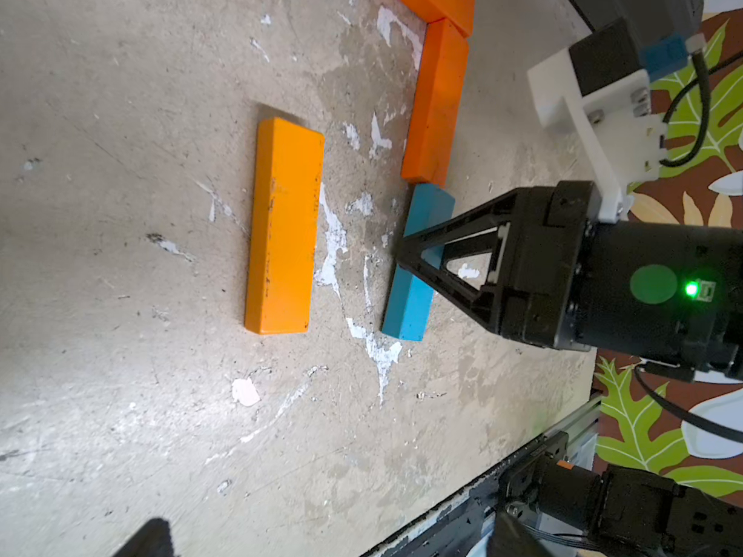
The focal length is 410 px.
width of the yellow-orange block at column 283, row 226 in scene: 0.031 m
